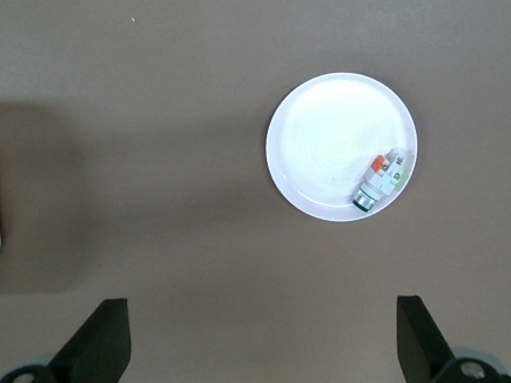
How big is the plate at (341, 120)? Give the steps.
Actual span ~ 18.5 cm
Opposite edges: (266, 147), (416, 147)
Span in pixels = 416 - 266 = 150 px
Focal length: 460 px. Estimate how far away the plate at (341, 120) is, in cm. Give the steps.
Depth = focal length * actual span / span in pixels = 460 * 18.5 / 150 = 56.7 cm
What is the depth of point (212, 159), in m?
0.578
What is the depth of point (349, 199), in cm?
58.0
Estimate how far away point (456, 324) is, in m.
0.612
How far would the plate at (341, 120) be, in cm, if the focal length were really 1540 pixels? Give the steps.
Depth = focal length * actual span / span in pixels = 1540 * 18.5 / 150 = 189.9 cm
